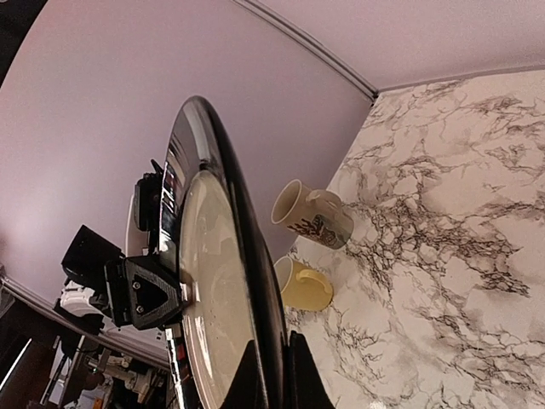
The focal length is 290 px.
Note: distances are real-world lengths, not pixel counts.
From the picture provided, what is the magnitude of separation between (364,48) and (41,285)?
1.088 meters

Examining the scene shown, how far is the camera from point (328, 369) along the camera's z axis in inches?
15.96

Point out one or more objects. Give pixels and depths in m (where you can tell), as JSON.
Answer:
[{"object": "plate", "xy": [213, 298]}, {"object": "yellow mug", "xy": [304, 285], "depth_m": 0.459}, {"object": "cream printed mug", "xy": [313, 217], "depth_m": 0.510}]

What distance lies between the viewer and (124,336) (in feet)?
2.486

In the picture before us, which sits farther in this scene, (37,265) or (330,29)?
(37,265)

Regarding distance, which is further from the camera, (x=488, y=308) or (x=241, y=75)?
(x=241, y=75)

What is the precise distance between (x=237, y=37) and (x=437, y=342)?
769mm

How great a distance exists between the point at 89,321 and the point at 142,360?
1.187ft

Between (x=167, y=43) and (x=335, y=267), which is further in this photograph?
(x=167, y=43)

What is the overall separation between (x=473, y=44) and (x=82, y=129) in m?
0.869

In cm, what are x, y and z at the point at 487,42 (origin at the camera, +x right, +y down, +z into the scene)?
(36.4, -26.2, 33.3)

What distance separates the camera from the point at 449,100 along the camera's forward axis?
45.0cm

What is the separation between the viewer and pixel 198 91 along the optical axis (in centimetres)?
69.0

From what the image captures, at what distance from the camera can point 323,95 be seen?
0.763 metres

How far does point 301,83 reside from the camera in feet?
2.439

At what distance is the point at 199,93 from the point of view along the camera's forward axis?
0.691m

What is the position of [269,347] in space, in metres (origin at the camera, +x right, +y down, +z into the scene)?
(0.001, 0.037, 0.068)

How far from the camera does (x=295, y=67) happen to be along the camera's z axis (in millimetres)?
731
